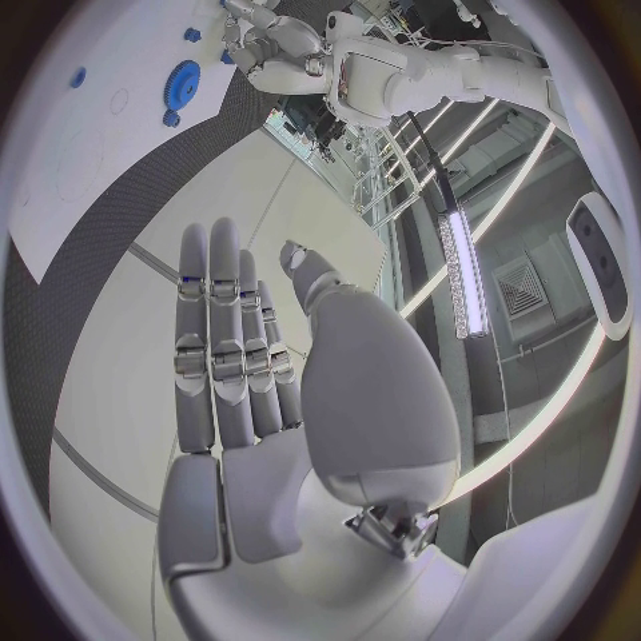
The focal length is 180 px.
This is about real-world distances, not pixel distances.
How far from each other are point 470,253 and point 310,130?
193.8cm

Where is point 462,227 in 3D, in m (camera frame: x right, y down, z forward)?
(0.529, -0.265, 0.481)

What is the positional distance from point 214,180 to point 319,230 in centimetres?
89.4

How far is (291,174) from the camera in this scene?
49.86 inches

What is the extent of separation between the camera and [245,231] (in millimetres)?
1223

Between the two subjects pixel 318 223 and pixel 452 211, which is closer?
pixel 452 211

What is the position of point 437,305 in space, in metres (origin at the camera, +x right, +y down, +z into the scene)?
(1.781, -0.181, 2.257)

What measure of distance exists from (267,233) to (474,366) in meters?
2.428

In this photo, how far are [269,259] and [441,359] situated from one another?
2.319 metres

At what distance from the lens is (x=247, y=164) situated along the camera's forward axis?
1.146 m

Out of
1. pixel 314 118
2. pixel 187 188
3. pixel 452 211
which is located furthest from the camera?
pixel 314 118

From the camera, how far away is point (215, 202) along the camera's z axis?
43.84 inches

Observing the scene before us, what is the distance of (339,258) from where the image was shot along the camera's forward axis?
4.965 ft

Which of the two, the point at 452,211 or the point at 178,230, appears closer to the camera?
the point at 452,211

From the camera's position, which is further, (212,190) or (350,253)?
(350,253)

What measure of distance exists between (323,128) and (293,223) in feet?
3.680

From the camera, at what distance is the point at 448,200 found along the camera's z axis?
51.6 centimetres

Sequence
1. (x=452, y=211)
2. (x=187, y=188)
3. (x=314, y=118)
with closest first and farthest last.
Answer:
(x=452, y=211), (x=187, y=188), (x=314, y=118)

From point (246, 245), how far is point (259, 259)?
0.135m

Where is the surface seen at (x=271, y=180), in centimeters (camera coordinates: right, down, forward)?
(-32.9, -87.3, 123.1)

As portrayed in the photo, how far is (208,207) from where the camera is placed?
110.3 centimetres

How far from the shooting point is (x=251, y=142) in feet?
3.676

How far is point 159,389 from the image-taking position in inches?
37.37
